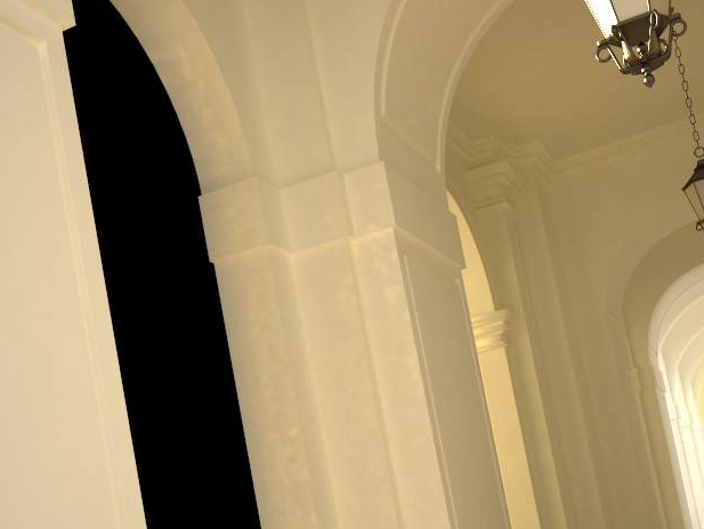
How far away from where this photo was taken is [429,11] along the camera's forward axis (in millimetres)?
7335

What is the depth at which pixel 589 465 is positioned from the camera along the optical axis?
1303 cm

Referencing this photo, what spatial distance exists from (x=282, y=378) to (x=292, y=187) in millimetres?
1292

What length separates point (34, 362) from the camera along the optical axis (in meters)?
3.08

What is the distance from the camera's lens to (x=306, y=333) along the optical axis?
259 inches

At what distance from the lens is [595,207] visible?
48.3ft

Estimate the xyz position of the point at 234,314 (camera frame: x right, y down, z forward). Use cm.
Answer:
(-74, 32, 647)

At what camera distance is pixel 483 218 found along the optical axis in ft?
44.3

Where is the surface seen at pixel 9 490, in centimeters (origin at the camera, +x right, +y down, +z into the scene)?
(-97, 63, 280)

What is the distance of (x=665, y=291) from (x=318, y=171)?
13.2 metres

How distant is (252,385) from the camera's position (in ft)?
20.7

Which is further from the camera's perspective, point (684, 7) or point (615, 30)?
point (684, 7)

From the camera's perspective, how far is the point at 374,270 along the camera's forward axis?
21.5ft

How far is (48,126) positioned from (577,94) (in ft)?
33.3

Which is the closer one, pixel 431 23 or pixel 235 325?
pixel 235 325

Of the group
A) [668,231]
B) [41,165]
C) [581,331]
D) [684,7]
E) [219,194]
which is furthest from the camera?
[668,231]

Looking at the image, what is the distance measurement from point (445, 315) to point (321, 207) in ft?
3.96

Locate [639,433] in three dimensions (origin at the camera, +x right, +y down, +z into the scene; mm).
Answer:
(4365, 2510, 14808)

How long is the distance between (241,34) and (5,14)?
11.8 ft

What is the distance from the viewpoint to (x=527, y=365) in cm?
1286

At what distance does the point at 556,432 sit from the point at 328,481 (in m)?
7.41

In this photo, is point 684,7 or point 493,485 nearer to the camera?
point 493,485

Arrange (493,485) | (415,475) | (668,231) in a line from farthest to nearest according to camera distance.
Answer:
(668,231)
(493,485)
(415,475)
